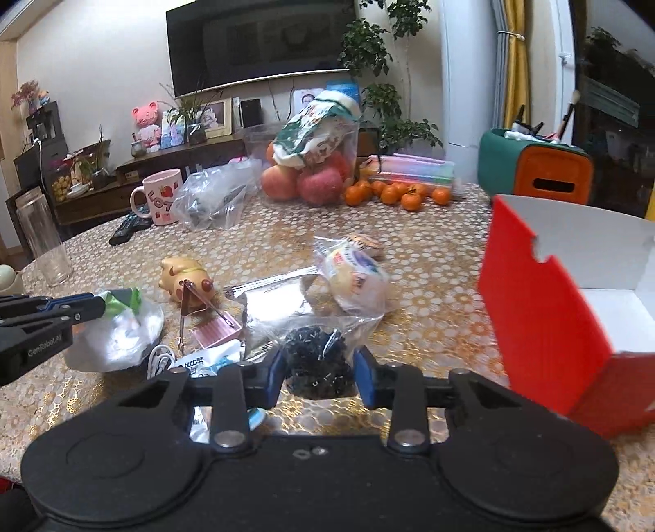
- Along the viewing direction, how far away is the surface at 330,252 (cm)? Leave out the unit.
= 29.2
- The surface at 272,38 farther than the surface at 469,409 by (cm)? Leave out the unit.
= 134.9
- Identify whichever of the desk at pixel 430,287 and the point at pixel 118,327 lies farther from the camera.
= desk
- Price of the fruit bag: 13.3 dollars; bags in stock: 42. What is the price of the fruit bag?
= 13.3 dollars
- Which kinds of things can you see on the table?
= There are apple-like red fruits, small orange citrus fruits, a pink mug, a black remote, plastic bags, a small yellow animal figure, a white cable, and a red and white box.
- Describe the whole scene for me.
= A table with a patterned covering is crowded with fruit, plastic bags, a pink mug and other small items, with a red and white box on the right. Black gripper parts reach in from the bottom and left edges. Behind the table are a wall-mounted TV, a cabinet with ornaments and a leafy plant.
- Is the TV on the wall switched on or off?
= It looks off; the screen is dark.
